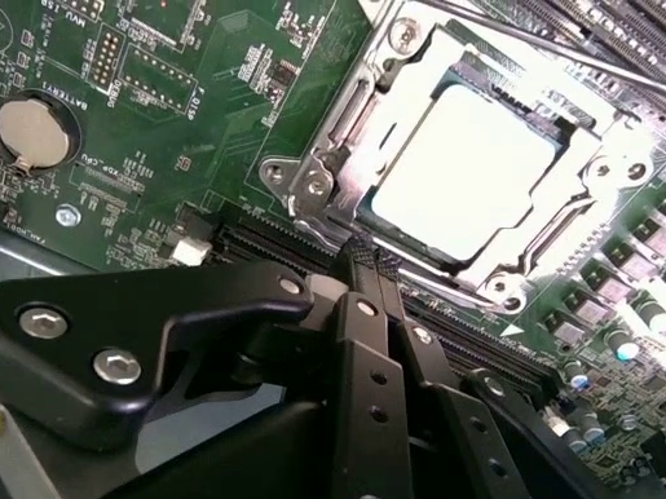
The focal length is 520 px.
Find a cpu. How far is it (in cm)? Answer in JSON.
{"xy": [467, 160], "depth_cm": 14.5}
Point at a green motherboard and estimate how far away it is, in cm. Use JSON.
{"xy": [171, 91], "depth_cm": 14.4}
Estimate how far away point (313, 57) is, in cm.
13.8
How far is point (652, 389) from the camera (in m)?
0.203
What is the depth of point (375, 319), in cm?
11.6
